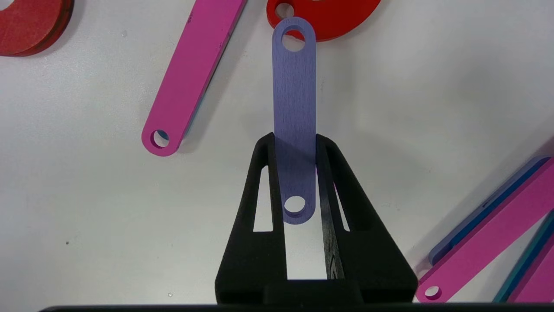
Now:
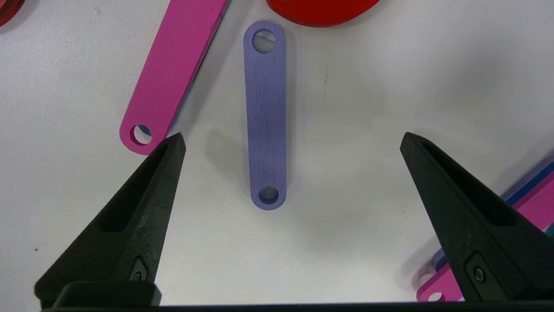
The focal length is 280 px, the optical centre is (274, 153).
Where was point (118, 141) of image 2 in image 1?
[140, 144]
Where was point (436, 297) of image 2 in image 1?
[433, 291]
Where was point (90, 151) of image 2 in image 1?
[115, 154]
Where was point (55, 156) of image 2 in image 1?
[85, 159]
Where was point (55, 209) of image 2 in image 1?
[84, 206]
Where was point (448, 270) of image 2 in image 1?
[443, 264]
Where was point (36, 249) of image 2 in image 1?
[67, 243]
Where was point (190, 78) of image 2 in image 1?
[203, 88]
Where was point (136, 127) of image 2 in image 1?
[156, 132]
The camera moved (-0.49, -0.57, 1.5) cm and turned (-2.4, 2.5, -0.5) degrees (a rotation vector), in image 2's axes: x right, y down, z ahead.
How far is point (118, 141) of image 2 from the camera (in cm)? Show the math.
In image 1: (140, 144)
Lens distortion: small
Without the rotation = (140, 144) rotated by (2.4, -2.5, 0.5) degrees = (124, 131)
Disparity in y = 131 - 141 = -10 px
Pixels from centre = 131 - 153 = -22 px
Depth = (focal length × move down - pixels from centre × move ahead) / disparity = (280 × (-0.57) - (-22) × 1.5) / (-10) = (-159.6 - (-33)) / (-10) = -126.6 / (-10) = 12.7 cm
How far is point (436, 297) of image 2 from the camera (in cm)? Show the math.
In image 1: (433, 291)
Lens distortion: small
Without the rotation = (433, 291) rotated by (2.4, -2.5, 0.5) degrees = (413, 275)
Disparity in x = 413 - 436 = -23 px
Pixels from centre = 413 - 274 = 139 px
Depth = (focal length × move right - pixels from centre × move ahead) / disparity = (280 × (-0.49) - 139 × 1.5) / (-23) = (-137.2 - 208.5) / (-23) = -345.7 / (-23) = 15.0 cm
